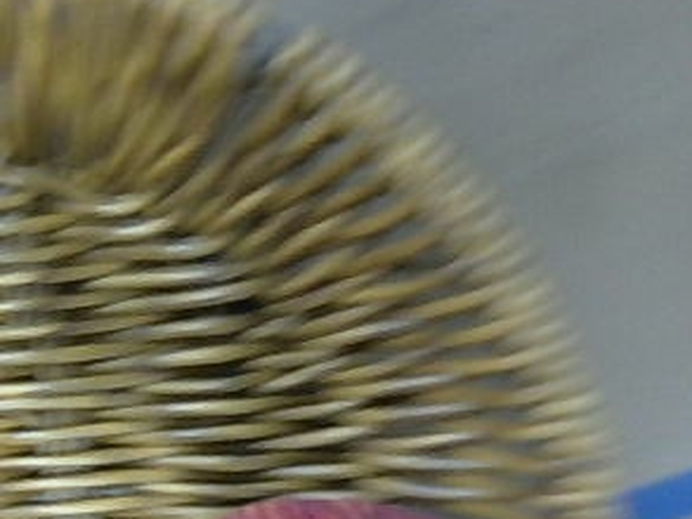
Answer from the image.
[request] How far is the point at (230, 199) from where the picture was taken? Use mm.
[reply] 223 millimeters, roughly.
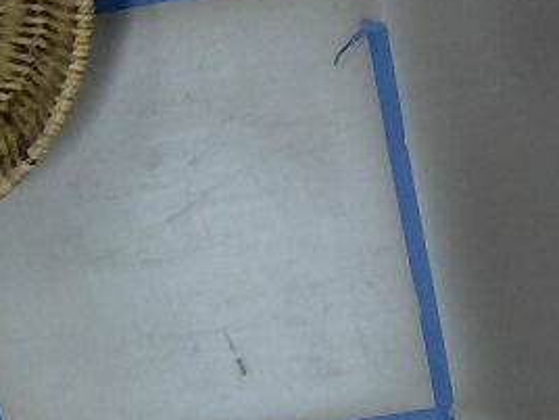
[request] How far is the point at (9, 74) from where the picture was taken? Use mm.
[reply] 471 millimeters, roughly.
